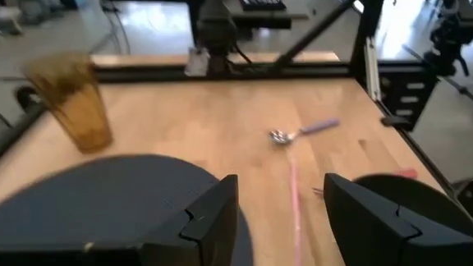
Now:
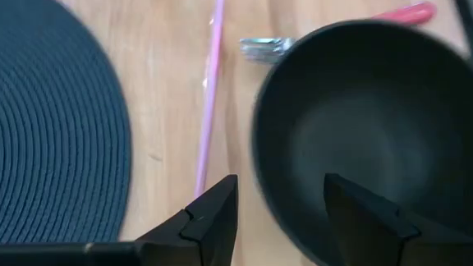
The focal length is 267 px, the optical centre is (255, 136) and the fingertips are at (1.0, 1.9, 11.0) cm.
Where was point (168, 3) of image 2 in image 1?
[265, 174]
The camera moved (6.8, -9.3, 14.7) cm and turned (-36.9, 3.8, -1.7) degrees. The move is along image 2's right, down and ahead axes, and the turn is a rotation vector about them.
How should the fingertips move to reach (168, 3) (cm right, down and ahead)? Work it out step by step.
Match in image 1: (265, 174)
Lens distortion: small
Corrected for the turn = (265, 174) rotated by (36.9, -3.8, 1.7) degrees = (248, -11)
Parallax in x = 248 - 168 = 80 px
Pixels from centre = 248 - 255 = -7 px
Depth = (focal length · move right - pixels from centre · move ahead) / parallax = (267 · 6.8 - (-7) · 14.7) / 80 = (1815.6 - (-102.9)) / 80 = 1918.5 / 80 = 24.0 cm
Right of the camera ≈ -7.9 cm
Down from the camera ≈ -12.1 cm
From the fingertips = (right, down, depth) - fingertips = (-7.9, -12.1, 24.0) - (1.0, 1.9, 11.0) = (-8.9, -14.0, 13.0) cm
Between the fingers? no
